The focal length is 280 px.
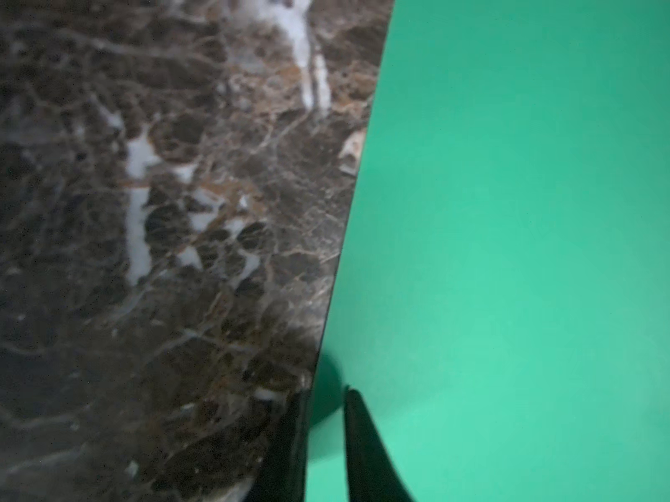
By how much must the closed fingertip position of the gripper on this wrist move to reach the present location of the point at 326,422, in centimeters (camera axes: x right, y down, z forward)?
(0.2, 0.7, 0.3)

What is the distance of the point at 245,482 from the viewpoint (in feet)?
0.309

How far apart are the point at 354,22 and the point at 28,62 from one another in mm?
90

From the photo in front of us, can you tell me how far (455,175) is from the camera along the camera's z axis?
9.7 cm

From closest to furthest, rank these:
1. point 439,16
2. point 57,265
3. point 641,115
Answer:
1. point 57,265
2. point 439,16
3. point 641,115

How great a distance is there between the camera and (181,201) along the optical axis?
0.261 feet

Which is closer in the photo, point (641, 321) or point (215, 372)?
point (215, 372)

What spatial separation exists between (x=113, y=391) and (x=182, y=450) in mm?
27

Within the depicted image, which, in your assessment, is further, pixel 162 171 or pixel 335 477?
pixel 335 477

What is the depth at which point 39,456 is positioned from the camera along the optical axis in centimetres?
7.5

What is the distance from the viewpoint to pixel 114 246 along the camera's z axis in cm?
7.5

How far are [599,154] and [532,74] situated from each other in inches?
1.58

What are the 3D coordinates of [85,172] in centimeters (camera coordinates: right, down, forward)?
(-6.7, -2.0, 7.2)

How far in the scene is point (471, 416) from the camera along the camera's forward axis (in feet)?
0.353

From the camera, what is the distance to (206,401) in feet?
0.288

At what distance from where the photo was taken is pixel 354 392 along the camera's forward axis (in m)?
0.092

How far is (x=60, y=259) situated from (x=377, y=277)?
0.091 m

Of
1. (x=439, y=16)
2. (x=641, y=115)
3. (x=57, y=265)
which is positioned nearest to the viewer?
(x=57, y=265)

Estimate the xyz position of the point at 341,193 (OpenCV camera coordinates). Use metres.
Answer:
(0.002, -0.018, 0.094)

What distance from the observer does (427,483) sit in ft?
0.353

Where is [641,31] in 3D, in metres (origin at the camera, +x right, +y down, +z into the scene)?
(0.117, -0.079, 0.112)

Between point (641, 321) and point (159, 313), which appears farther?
point (641, 321)

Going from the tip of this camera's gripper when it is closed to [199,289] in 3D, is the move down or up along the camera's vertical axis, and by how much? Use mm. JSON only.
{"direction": "up", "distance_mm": 37}

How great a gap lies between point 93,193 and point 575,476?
0.199 m

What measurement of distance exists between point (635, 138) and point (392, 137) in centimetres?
10.1

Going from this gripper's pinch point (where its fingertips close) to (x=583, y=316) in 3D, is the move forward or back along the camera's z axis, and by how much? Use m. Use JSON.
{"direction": "forward", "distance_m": 0.019}

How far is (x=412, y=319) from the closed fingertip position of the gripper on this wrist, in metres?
0.041
